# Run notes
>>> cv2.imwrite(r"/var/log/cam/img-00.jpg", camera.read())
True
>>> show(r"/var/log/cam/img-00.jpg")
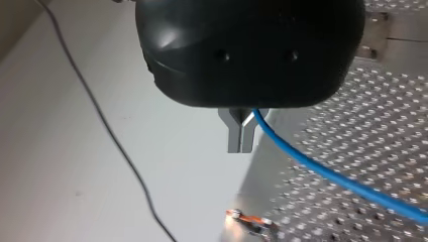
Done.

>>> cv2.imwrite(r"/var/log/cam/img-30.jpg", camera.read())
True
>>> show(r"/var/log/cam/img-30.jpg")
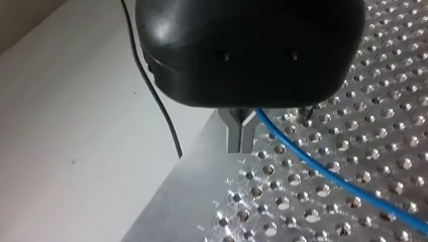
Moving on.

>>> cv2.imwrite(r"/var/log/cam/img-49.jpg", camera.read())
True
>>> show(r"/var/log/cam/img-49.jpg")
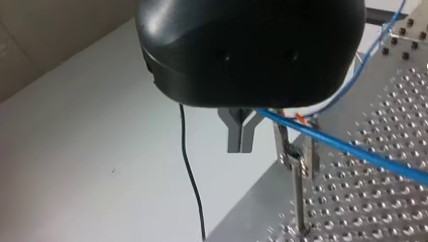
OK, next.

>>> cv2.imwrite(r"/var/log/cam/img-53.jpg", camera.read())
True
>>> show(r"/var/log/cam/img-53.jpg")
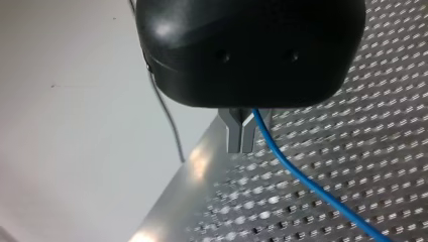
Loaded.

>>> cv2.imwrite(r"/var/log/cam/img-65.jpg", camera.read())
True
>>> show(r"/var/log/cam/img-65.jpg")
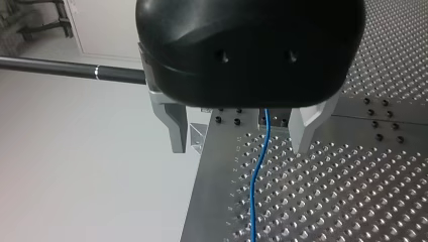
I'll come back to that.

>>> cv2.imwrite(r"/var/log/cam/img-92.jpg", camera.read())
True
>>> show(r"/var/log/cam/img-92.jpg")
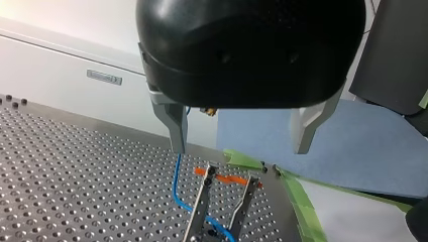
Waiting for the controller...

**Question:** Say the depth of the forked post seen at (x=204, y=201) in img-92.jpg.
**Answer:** Approx. 0.17 m.

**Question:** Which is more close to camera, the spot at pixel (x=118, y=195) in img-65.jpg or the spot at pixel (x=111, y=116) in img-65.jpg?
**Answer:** The spot at pixel (x=118, y=195) in img-65.jpg.

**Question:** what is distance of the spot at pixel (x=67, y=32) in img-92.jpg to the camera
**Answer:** Approx. 1.21 m.

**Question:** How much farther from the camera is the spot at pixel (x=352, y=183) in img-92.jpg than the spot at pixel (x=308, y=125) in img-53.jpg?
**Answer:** 0.34 m.

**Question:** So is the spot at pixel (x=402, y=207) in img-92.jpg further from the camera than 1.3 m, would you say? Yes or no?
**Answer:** No.

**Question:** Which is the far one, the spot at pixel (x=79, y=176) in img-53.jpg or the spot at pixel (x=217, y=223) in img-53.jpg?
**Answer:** The spot at pixel (x=79, y=176) in img-53.jpg.

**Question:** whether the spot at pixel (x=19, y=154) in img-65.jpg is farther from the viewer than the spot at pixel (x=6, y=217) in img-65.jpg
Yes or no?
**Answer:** Yes.

